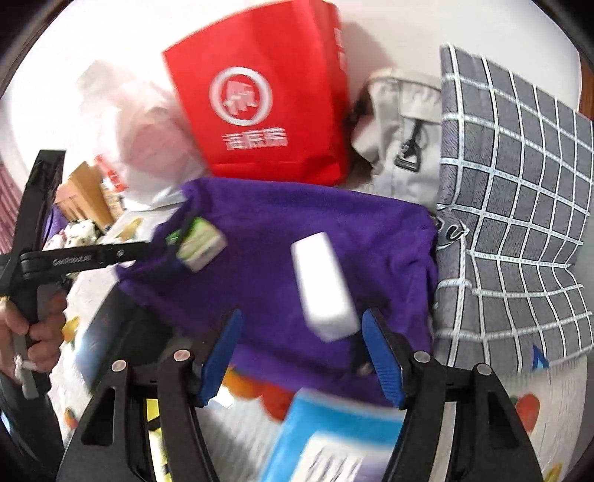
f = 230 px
[request] What's the camera depth reading for the blurred blue-and-white packet @ (334,438) (cm)? A rough figure will do.
[reply] It's roughly 10 cm from the lens.
[request] What's the camera depth reading for the point at (429,290) (cm)? A rough figure will do.
[reply] It's roughly 17 cm from the lens.
[request] What's the camera depth reading for the white sponge block @ (325,286) (cm)? A rough figure will do.
[reply] It's roughly 16 cm from the lens.
[request] What's the camera depth reading for the grey backpack @ (405,148) (cm)? A rough figure will do.
[reply] It's roughly 23 cm from the lens.
[request] What's the camera depth reading for the point at (436,201) (cm)? A rough figure will do.
[reply] It's roughly 24 cm from the lens.
[request] What's the camera depth reading for the point at (238,283) (cm)? A rough figure will do.
[reply] It's roughly 24 cm from the lens.
